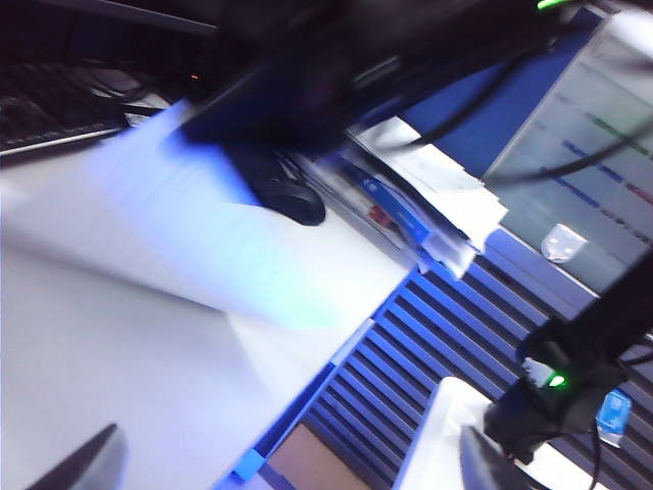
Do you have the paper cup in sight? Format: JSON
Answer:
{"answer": false}
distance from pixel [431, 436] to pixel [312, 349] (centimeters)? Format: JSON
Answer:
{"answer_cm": 14.1}
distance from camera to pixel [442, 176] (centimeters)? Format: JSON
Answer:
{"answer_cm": 78.1}
